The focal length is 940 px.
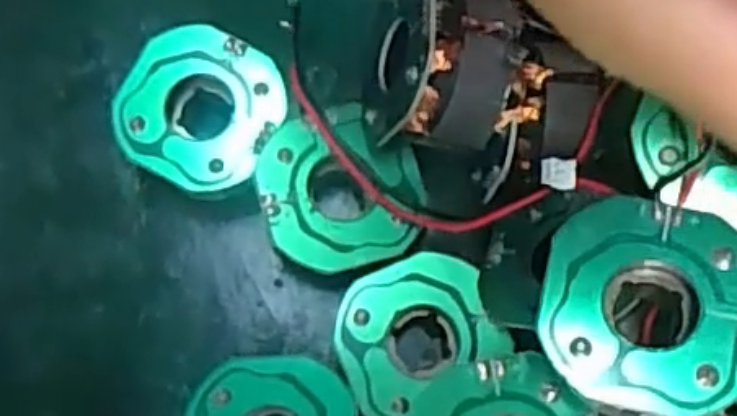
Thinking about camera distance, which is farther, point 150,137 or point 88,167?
point 88,167

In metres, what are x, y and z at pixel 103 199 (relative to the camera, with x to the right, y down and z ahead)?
(-0.055, -0.002, 0.194)

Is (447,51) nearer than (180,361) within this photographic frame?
Yes

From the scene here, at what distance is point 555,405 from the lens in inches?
5.84

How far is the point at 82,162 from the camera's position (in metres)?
0.196

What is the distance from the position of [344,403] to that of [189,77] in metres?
0.067

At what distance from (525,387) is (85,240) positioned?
9.6cm

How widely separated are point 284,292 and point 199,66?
4.9 centimetres

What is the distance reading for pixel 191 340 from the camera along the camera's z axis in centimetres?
18.9

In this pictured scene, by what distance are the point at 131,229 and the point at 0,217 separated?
0.088 ft

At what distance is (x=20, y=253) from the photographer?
191mm

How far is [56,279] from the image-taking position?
7.50 inches

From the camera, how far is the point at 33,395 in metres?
0.186

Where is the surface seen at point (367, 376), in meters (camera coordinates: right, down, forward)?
(0.000, 0.030, 0.168)

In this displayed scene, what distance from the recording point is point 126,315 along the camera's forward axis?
190 millimetres

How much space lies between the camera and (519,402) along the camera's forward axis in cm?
14.8

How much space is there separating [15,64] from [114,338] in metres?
0.063

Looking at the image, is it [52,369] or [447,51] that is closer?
[447,51]

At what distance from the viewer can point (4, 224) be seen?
192 mm

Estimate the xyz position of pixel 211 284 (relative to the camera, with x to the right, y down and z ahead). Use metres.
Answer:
(-0.032, 0.016, 0.192)
